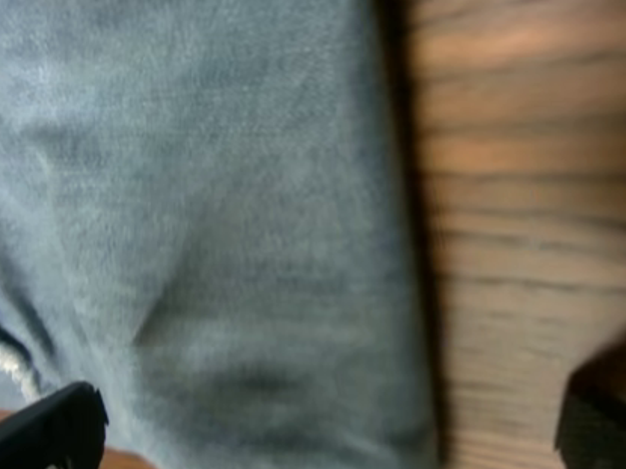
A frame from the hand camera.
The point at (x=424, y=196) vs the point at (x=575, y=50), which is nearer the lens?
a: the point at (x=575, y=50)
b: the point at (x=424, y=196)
a: the point at (x=575, y=50)
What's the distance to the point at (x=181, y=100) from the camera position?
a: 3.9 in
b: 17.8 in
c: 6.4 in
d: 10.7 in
a: 3.9 in
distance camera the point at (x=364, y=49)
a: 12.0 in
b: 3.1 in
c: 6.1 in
b: 3.1 in
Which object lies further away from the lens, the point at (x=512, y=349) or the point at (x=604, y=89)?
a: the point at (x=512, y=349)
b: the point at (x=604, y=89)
a: the point at (x=512, y=349)
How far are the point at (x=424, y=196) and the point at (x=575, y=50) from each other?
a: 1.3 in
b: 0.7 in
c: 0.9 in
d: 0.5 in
a: 1.3 in
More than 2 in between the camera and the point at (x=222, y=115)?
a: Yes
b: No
a: Yes
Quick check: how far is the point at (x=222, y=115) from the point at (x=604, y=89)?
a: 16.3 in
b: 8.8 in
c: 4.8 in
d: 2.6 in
d: 2.6 in
